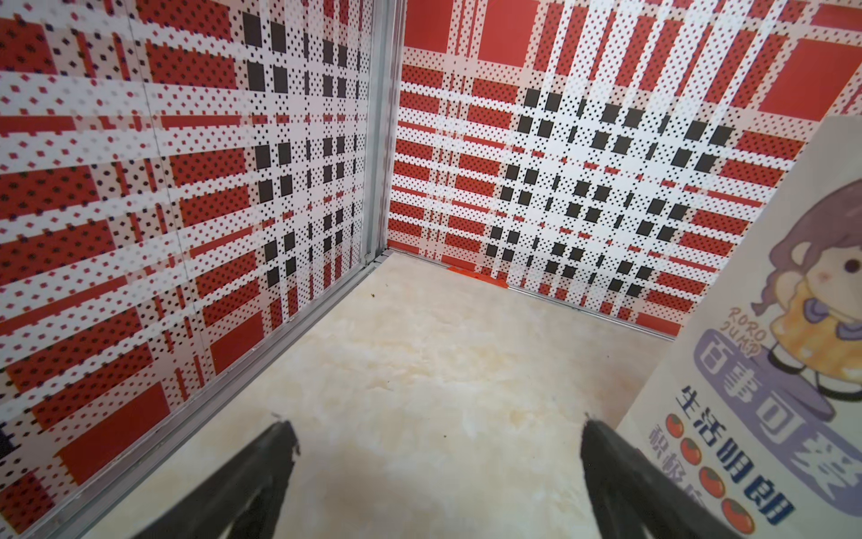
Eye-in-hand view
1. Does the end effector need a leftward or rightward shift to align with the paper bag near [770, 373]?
Should be right.
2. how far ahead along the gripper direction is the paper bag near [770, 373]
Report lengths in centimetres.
5.4 centimetres forward.
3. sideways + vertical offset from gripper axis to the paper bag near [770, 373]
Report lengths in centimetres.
Move the gripper 17.5 centimetres right and 2.9 centimetres down.
